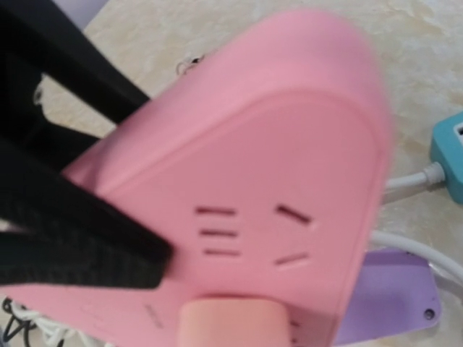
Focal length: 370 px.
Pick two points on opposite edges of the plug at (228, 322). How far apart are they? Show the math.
Actual span ≈ 2.6 cm
Edges: (179, 322), (289, 322)
Apparent span = 289 − 179 = 110 px
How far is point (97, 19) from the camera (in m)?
0.527
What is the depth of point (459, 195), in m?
0.209
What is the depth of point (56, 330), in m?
0.246
